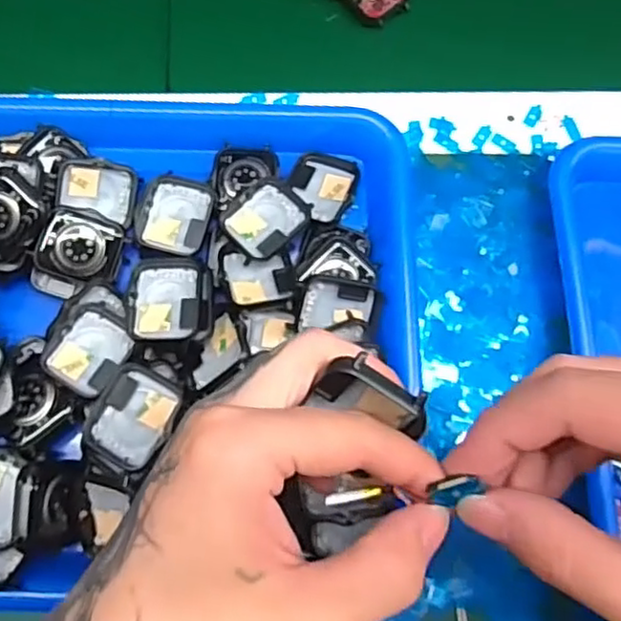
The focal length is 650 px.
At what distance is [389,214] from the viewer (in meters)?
0.35

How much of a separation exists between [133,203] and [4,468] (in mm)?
147

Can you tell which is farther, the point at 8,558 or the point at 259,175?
the point at 259,175

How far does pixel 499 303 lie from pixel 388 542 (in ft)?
0.67

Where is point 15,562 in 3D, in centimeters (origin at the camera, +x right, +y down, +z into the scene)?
(-13.1, 10.9, 29.8)

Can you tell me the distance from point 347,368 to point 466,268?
18.0 cm

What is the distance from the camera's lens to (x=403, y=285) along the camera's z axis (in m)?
0.34

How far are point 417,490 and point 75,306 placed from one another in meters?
0.20

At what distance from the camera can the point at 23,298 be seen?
13.33 inches

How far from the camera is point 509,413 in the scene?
204 mm

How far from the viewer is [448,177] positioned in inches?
15.13

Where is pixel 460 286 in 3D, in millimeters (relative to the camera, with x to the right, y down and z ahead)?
(83, -16, 373)

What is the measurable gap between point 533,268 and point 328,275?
0.407 ft

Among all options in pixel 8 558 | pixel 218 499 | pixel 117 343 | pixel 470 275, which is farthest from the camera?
pixel 470 275

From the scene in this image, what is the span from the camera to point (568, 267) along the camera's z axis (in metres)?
0.35

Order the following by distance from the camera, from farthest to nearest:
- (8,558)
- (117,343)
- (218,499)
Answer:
(117,343)
(8,558)
(218,499)

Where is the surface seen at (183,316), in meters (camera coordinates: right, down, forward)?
(-0.064, 0.002, 0.328)

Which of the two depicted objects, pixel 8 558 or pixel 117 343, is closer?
pixel 8 558

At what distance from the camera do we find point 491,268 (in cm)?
37.8

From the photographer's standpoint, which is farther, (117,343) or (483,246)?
(483,246)

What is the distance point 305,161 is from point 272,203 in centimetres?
3.7

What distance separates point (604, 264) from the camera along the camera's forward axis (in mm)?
376

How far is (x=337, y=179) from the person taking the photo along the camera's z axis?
14.42 inches
